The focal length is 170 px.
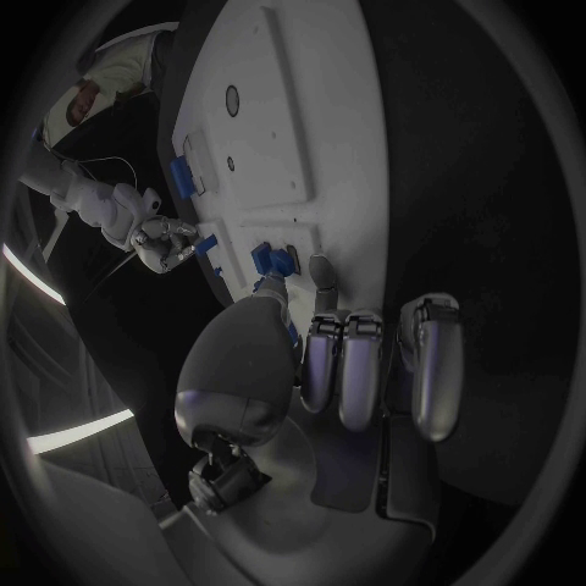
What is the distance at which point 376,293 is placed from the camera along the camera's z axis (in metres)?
0.111

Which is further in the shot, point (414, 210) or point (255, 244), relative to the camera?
point (255, 244)

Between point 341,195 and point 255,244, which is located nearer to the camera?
point 341,195

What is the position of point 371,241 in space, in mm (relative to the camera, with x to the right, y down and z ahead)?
(48, -26, 95)

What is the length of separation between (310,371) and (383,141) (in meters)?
0.098

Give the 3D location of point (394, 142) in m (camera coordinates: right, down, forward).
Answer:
(0.051, -0.062, 0.062)

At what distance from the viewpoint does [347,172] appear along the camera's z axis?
0.083 m

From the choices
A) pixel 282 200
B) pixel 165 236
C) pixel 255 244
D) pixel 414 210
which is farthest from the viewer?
pixel 165 236

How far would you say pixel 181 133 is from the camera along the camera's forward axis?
19.7 centimetres

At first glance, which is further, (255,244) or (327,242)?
(255,244)

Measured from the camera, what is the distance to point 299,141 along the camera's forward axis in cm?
8.6

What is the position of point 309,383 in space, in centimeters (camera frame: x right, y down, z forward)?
(0.7, 3.4, 7.3)

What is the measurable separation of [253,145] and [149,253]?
286 millimetres

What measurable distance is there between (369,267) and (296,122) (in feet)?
0.292

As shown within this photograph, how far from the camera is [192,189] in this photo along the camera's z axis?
23.5cm

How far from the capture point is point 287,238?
136 millimetres

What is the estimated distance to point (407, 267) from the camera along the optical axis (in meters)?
0.091

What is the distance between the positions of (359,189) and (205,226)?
274mm

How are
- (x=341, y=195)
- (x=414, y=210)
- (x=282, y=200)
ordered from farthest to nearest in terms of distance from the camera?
(x=282, y=200)
(x=341, y=195)
(x=414, y=210)

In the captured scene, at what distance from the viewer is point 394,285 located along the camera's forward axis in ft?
0.337

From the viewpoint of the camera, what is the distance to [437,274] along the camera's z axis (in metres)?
0.076

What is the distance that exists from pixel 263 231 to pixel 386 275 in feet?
0.375

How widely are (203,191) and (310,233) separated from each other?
16.6 cm
